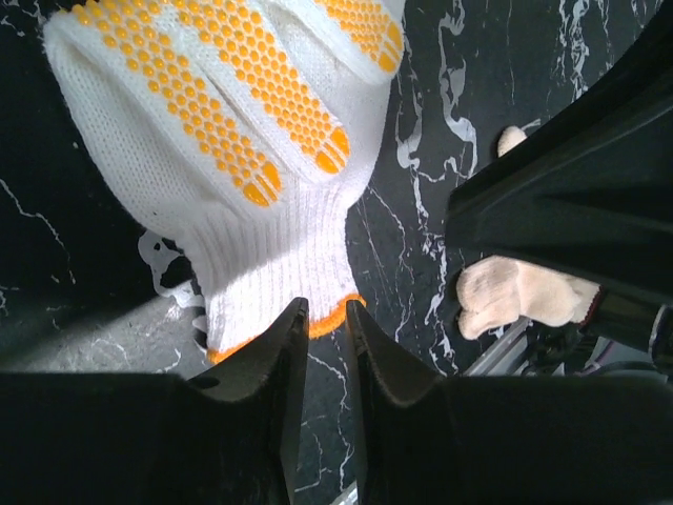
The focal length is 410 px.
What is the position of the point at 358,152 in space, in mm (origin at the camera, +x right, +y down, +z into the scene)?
(13, -44, 175)

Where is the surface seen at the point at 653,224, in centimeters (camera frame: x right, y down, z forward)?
(9.7, -0.9, 12.1)

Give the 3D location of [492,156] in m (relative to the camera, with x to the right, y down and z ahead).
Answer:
(0.103, -0.063, 0.259)

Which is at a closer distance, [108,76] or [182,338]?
[108,76]

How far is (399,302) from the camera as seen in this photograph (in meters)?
0.24

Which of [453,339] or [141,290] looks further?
[453,339]

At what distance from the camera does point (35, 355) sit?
0.14 metres

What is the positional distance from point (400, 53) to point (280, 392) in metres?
0.15

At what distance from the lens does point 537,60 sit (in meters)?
0.26

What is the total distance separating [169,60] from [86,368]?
0.356 feet

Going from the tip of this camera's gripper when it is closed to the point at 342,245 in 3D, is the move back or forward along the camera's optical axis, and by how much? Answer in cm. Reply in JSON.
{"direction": "forward", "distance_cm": 4.2}

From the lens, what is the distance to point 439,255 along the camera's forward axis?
25.1 cm

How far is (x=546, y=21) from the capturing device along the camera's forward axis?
258 millimetres

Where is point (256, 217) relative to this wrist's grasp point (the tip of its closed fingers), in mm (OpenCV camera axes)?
(-24, -32, -10)

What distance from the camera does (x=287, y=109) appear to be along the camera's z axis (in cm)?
14.5

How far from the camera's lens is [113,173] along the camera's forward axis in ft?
0.42

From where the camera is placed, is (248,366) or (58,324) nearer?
(248,366)

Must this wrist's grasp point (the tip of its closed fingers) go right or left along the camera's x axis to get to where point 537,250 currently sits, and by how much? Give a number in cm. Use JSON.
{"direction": "right", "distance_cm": 7.5}

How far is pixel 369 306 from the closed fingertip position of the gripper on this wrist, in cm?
8.0

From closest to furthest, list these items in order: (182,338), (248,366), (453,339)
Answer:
(248,366)
(182,338)
(453,339)

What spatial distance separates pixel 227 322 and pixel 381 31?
131 millimetres

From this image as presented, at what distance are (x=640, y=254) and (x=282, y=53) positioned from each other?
0.14m

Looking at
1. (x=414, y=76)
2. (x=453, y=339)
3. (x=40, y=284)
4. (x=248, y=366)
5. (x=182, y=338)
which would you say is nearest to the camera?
(x=248, y=366)

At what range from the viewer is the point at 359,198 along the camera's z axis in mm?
202

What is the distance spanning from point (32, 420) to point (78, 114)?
11.4 cm

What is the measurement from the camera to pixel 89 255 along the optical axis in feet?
0.45
